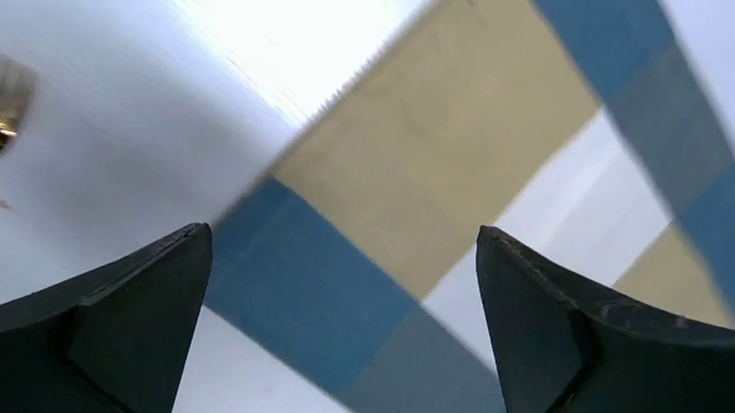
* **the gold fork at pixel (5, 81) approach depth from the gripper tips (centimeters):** 10.8
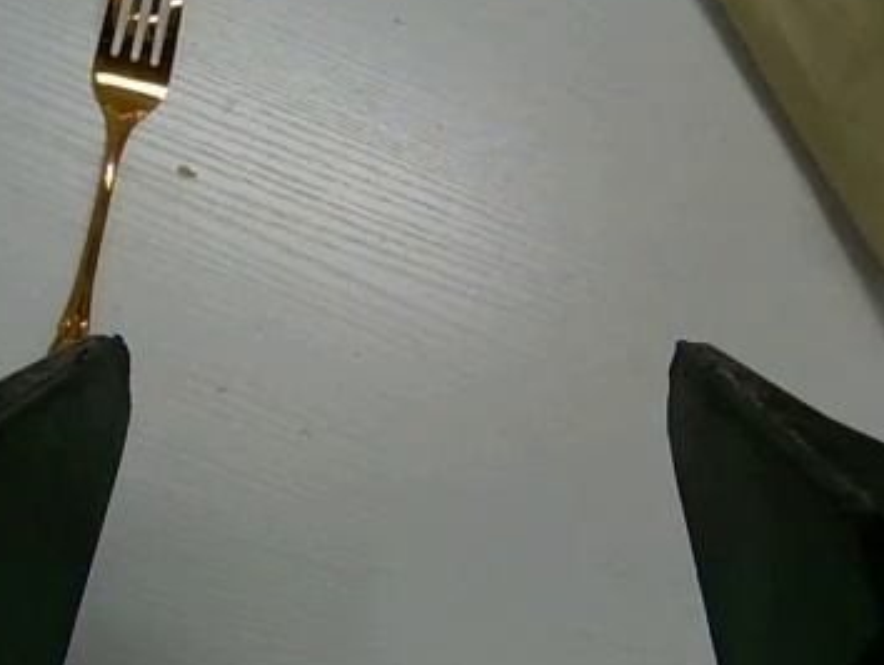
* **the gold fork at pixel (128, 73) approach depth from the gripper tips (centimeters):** 18.8
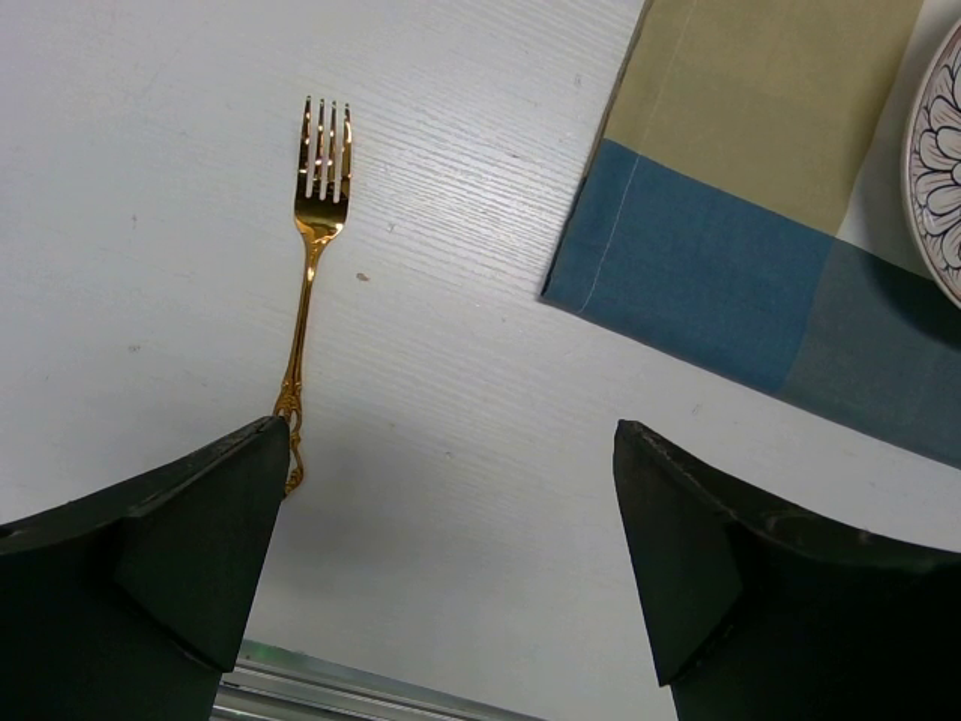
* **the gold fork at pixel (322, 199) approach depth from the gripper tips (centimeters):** 17.1
